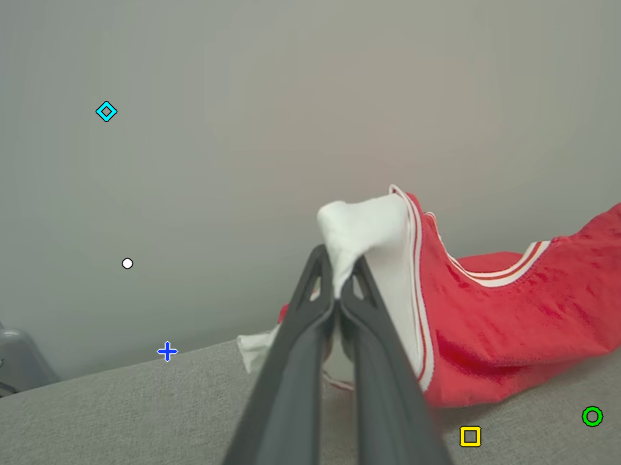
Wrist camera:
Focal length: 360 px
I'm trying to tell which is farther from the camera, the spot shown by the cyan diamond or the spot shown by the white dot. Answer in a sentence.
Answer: The spot shown by the white dot, it's more distant.
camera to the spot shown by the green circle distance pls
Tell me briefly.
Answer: Roughly 227 millimetres.
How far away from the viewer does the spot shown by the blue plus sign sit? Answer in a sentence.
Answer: The camera is 578 millimetres from the spot shown by the blue plus sign.
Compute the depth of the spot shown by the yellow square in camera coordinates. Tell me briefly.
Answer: Close to 223 millimetres.
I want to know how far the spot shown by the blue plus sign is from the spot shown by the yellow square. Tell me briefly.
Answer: Roughly 493 millimetres.
